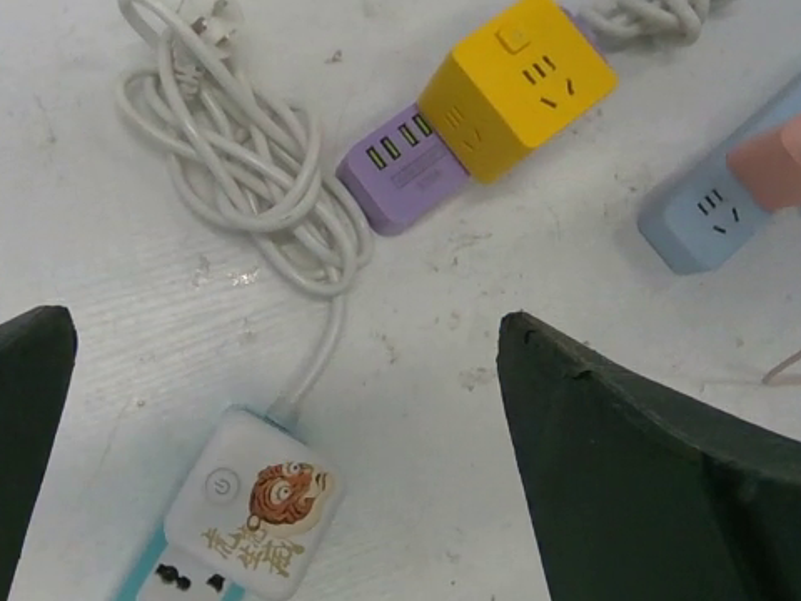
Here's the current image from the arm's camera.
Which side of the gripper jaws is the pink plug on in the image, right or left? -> Right.
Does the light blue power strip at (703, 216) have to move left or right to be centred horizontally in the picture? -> Left.
